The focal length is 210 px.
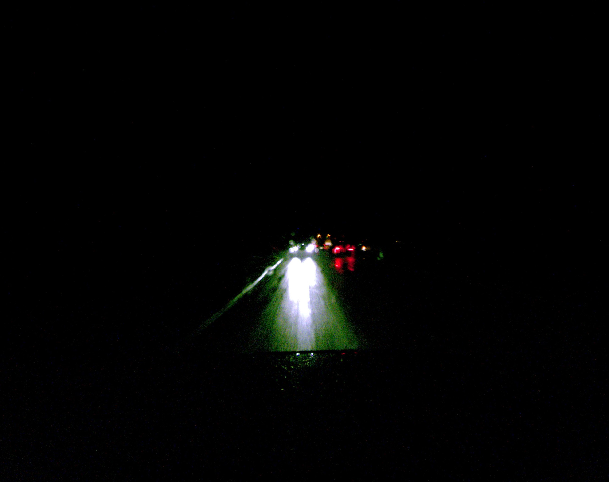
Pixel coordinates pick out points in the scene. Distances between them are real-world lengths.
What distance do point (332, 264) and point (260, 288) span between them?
8.25 meters

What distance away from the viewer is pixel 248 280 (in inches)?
340

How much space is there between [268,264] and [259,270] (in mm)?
2545

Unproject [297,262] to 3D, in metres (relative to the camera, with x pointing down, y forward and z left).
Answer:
(1.53, 16.81, 0.63)

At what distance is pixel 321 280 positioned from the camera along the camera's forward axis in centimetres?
908

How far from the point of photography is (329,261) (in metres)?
18.2

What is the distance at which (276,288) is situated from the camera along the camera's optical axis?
777 cm

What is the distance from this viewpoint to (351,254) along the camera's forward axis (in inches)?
759

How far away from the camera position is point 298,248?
2352 cm

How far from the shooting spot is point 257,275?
403 inches

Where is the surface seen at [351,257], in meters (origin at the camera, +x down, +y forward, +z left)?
(1.39, 21.49, -4.62)

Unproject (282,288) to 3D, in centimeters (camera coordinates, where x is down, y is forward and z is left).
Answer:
(164, 773, 83)

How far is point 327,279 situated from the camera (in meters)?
9.26

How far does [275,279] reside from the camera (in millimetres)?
9827
